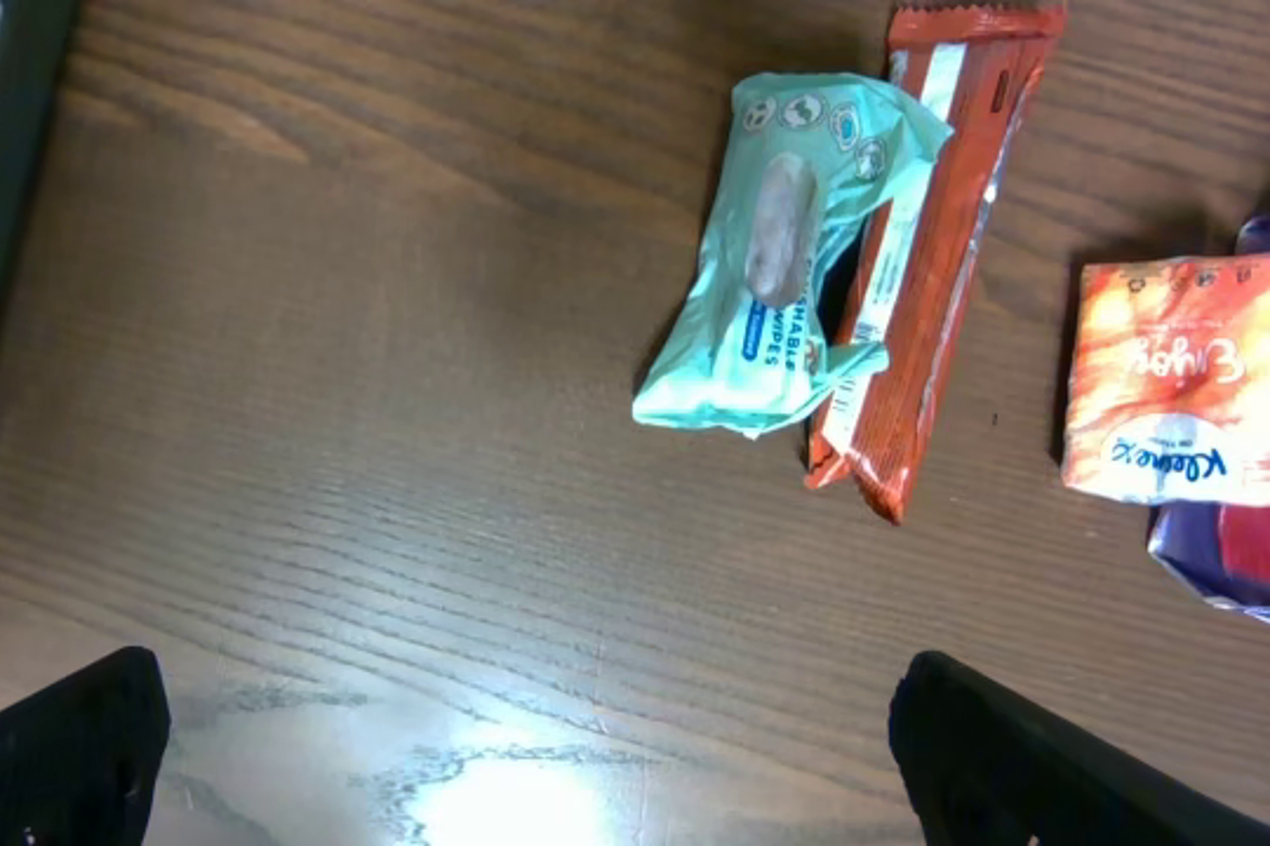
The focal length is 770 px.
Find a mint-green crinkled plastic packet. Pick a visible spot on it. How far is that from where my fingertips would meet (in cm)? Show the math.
Where the fingertips would meet: at (515, 695), depth ≈ 9.5 cm
Mint-green crinkled plastic packet: at (838, 139), depth ≈ 22.1 cm
Ahead = object depth − fingertip depth = 22.1 − 9.5 = 12.6 cm
Right of the fingertips ≈ 9.2 cm
Down from the fingertips ≈ -11.7 cm
Straight-line distance = √(ahead² + right² + down²) = √(12.6² + 9.2² + (-11.7)²) = 19.5 cm
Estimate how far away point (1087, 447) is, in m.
0.249
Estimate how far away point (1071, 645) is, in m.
0.271
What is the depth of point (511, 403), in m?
0.268
